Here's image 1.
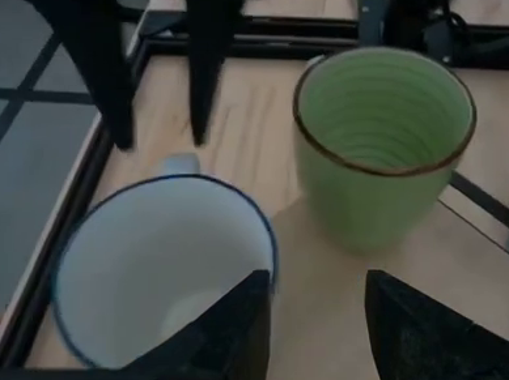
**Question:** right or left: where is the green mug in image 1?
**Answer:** right

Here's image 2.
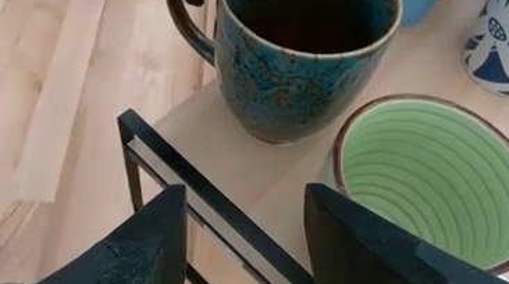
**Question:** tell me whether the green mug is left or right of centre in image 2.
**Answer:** right

